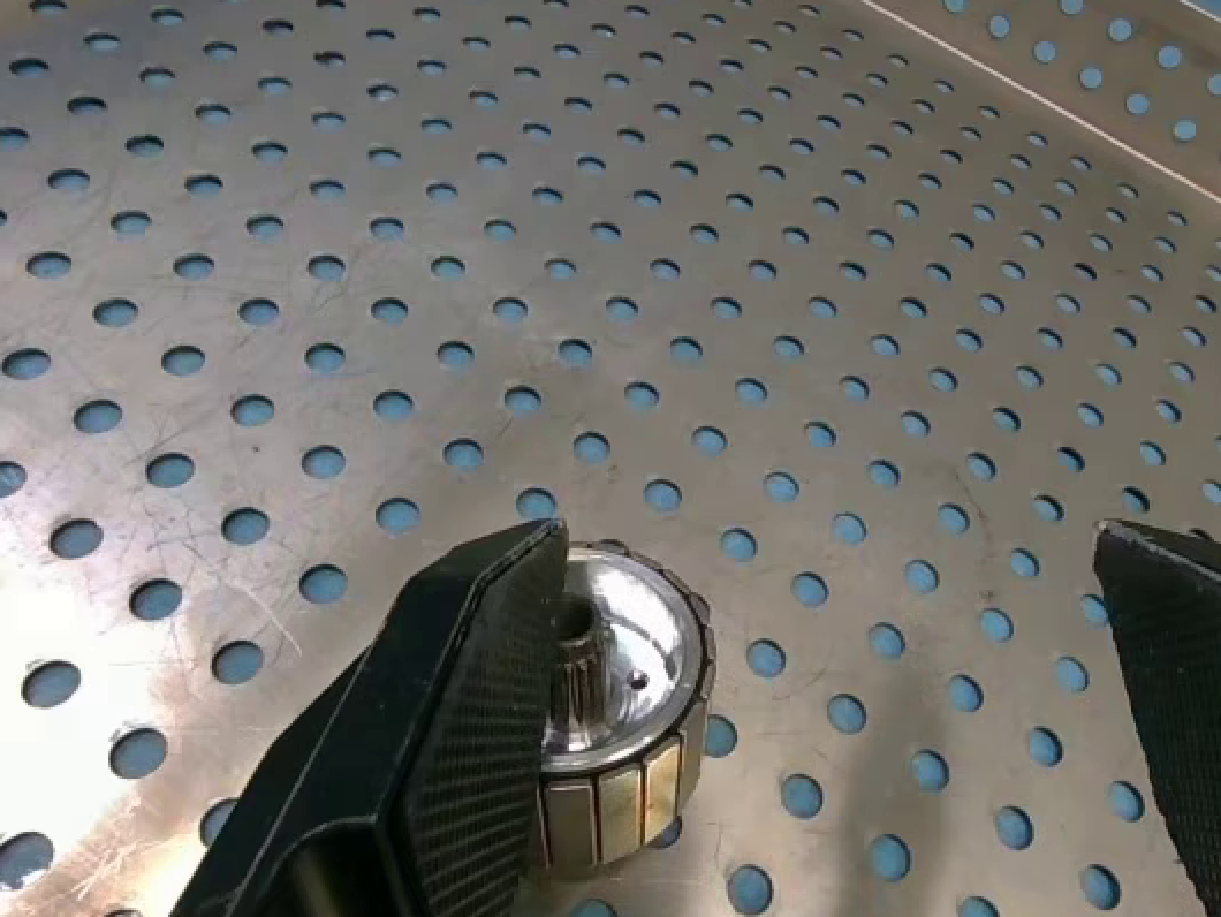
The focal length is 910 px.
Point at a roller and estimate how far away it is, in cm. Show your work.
Position in the image: (616, 706)
Edge pixels: (606, 866), (647, 560)
Apparent size = sqrt((647 - 606)^2 + (866 - 560)^2) = 309 px
Real size: about 4.0 cm
Distance = focal length * real size / apparent size = 910 * 4.0 / 309 = 11.8 cm
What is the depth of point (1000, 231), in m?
0.224
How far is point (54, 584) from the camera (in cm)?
12.6
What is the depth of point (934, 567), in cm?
16.3
